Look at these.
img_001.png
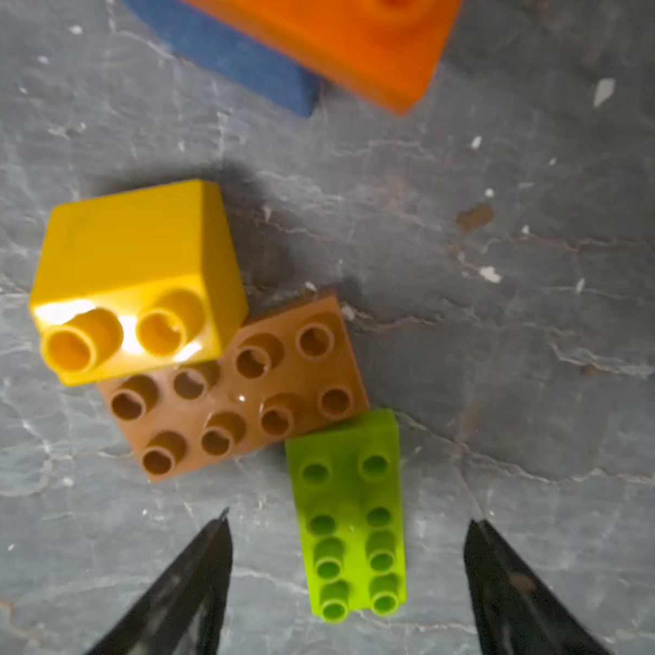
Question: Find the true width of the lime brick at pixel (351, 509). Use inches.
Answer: 1.2 inches

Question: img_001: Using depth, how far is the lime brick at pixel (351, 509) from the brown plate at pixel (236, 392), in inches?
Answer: 1.8 inches

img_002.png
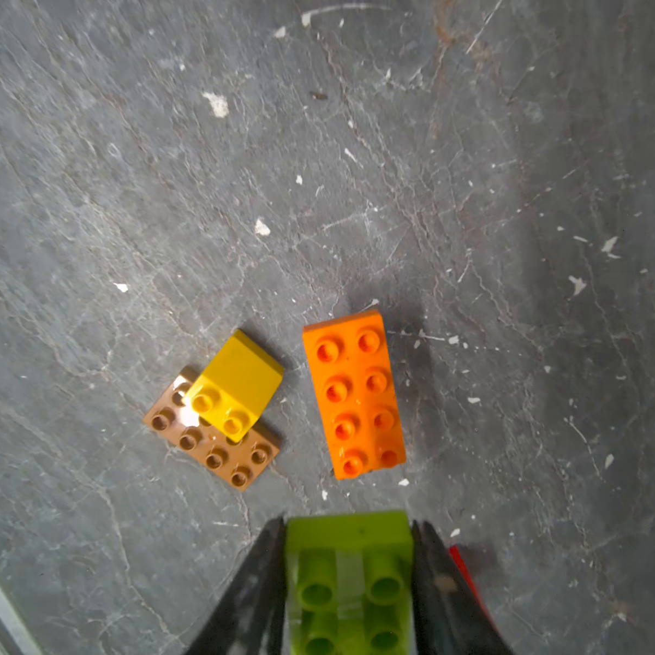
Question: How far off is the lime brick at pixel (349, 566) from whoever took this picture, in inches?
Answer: 3.3 inches

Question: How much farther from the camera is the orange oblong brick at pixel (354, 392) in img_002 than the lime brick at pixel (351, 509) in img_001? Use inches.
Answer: 1.6 inches

